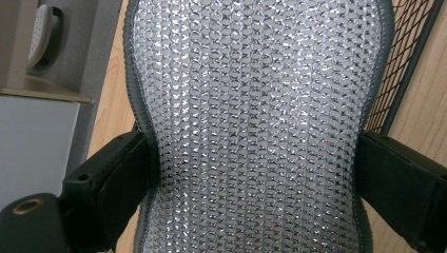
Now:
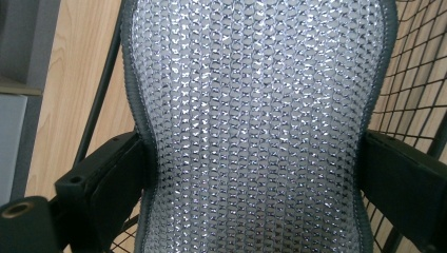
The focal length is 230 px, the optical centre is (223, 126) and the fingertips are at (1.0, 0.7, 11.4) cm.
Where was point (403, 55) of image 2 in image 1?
[397, 58]
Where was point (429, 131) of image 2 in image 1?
[406, 131]
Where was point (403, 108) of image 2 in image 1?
[390, 105]
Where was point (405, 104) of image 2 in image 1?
[393, 101]
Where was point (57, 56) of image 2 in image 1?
[113, 62]
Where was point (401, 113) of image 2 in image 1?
[388, 111]
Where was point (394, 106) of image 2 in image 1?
[385, 105]
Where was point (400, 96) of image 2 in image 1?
[390, 94]
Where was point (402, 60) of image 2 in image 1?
[396, 62]
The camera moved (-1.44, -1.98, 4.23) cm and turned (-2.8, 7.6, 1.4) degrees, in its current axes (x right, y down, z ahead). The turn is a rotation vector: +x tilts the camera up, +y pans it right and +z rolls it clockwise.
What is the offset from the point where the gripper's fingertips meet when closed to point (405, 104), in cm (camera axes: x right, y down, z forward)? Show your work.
In image 1: (393, 101)
Lens distortion: small
With the camera's turn undone = (393, 101) rotated by (2.8, -7.6, -1.4) degrees = (350, 89)
Shift in x = 350 - 405 = -55 px
Pixels from centre = 350 - 223 = 127 px
Depth = (focal length * move right - pixels from centre * move ahead) / shift = (230 * (-1.44) - 127 * 4.23) / (-55) = (-331.2 - 537.21) / (-55) = -868.41 / (-55) = 15.8 cm
Right of the camera ~ 12.7 cm
Down from the camera ~ -1.5 cm
Offset = (right, down, depth) - fingertips = (12.7, -1.5, 15.8) - (1.0, 0.7, 11.4) = (11.7, -2.2, 4.4) cm
Between the fingers? no
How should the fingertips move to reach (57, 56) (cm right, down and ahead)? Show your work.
In image 1: (113, 62)
Lens distortion: small
With the camera's turn undone = (113, 62) rotated by (2.8, -7.6, -1.4) degrees = (69, 47)
Shift in x = 69 - 57 = 12 px
Pixels from centre = 69 - 223 = -154 px
Depth = (focal length * move right - pixels from centre * move ahead) / shift = (230 * (-1.44) - (-154) * 4.23) / 12 = (-331.2 - (-651.42)) / 12 = 320.22 / 12 = 26.7 cm
Right of the camera ~ -19.6 cm
Down from the camera ~ -8.3 cm
Offset = (right, down, depth) - fingertips = (-19.6, -8.3, 26.7) - (1.0, 0.7, 11.4) = (-20.6, -9.0, 15.3) cm
Between the fingers? no
